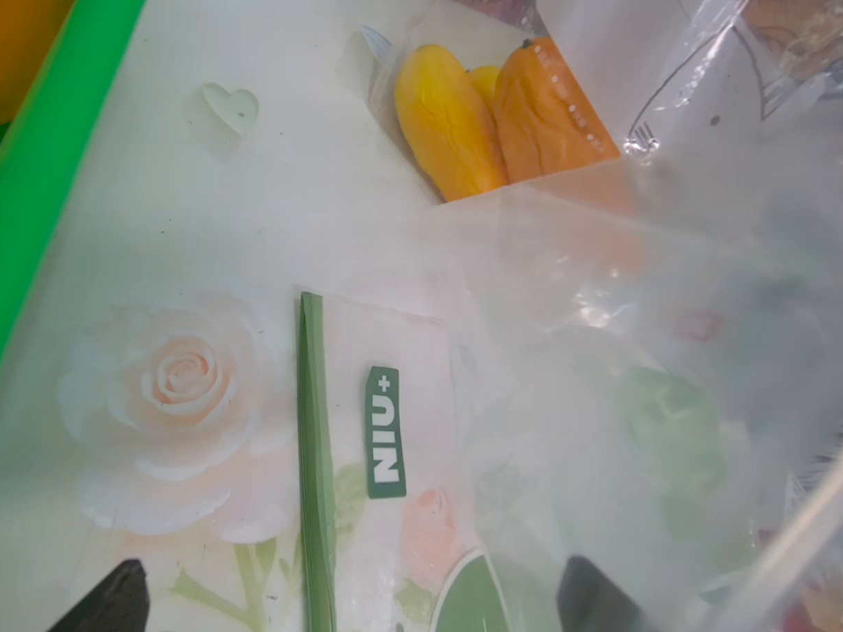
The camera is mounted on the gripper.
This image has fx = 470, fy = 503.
For the wrinkled orange mango at column 551, row 131, the width is 0.05 m.
